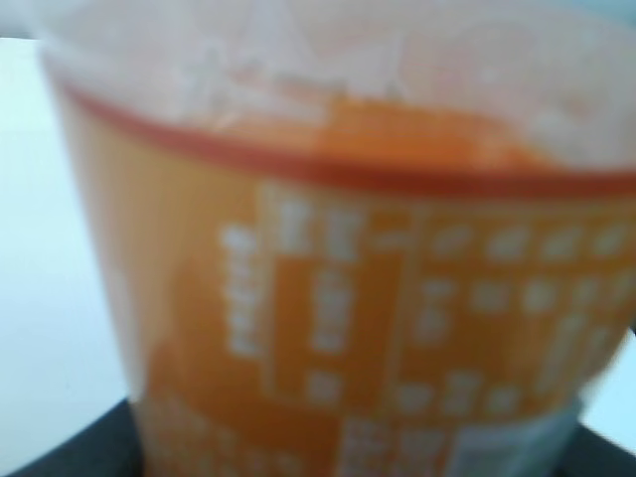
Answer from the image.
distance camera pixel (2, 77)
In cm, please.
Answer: 34.3 cm
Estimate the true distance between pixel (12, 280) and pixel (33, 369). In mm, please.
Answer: 48 mm
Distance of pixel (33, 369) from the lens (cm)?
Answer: 19.1 cm
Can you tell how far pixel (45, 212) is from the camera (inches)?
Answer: 10.2 in
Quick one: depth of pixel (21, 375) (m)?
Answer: 0.188 m
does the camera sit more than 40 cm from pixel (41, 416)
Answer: no
